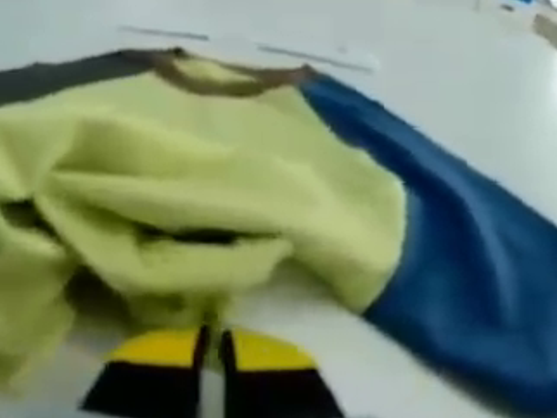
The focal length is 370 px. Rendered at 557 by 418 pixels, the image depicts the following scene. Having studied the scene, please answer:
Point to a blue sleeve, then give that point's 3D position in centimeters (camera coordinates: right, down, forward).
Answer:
[500, 266], at (11.3, 3.2, 15.7)

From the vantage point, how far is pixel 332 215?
0.14 metres

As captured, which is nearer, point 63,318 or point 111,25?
point 63,318

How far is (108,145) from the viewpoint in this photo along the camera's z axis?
10.4 cm

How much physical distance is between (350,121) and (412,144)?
0.04 metres

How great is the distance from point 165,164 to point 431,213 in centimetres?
13.5

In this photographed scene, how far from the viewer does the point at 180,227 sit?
0.11m

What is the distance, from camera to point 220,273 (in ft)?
0.37

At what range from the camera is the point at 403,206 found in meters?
0.17

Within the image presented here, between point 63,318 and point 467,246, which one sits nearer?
point 63,318

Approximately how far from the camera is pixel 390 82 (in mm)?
303

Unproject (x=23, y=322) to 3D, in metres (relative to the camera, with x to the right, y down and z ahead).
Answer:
(-0.081, 0.041, 0.094)

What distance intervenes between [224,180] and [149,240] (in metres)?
0.03

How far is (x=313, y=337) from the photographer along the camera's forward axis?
0.13 meters

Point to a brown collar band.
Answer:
[217, 76]

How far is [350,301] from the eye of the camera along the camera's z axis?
0.14 meters

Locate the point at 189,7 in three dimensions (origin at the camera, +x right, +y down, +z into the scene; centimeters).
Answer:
(-11.4, -27.4, 43.0)

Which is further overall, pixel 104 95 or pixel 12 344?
pixel 104 95

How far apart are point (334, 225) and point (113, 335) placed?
0.301 feet
